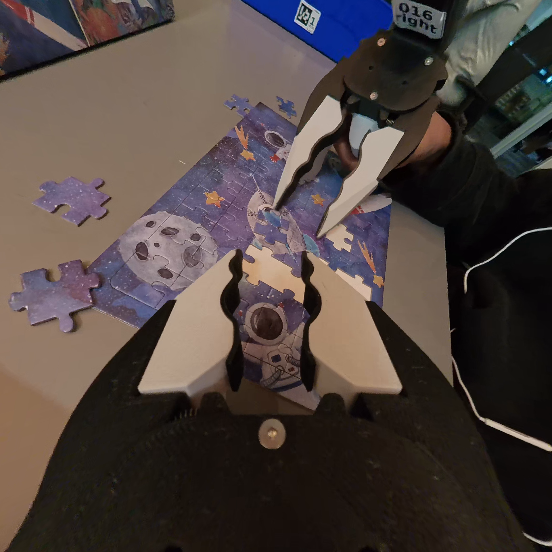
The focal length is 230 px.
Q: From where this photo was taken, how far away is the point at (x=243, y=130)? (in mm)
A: 255
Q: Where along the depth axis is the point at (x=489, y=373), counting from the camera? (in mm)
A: 210
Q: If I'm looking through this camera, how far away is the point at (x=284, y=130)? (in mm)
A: 287
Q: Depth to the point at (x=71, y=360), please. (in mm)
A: 118
